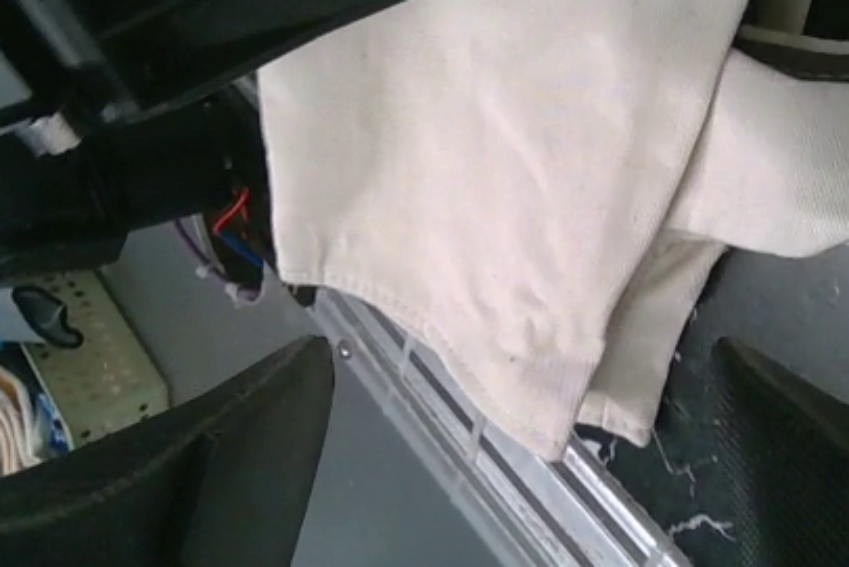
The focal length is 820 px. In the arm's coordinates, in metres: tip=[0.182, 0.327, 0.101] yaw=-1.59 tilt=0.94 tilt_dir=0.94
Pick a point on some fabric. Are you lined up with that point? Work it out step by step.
Fabric: at (479, 147)
Where the gripper would land if lowered vertically: (744, 256)
Error right in the image: about -0.078 m
Error up in the image: about 0.012 m
Image right, in the arm's axes = (cos(yaw), sin(yaw)) = (cos(-1.59), sin(-1.59)) = (-0.019, -1.000)
Image up, in the arm's axes = (-sin(yaw), cos(yaw)) = (1.000, -0.019)
Move = error right * image right + error up * image up = -0.078 * (-0.019, -1.000) + 0.012 * (1.000, -0.019) = (0.013, 0.078) m
Target = tip + move = (0.182, 0.327) + (0.013, 0.078) = (0.195, 0.405) m
Length of the move = sqrt(0.013^2 + 0.078^2) = 0.079 m
Lined up (within 0.02 m)? 0.079 >= 0.02, so no
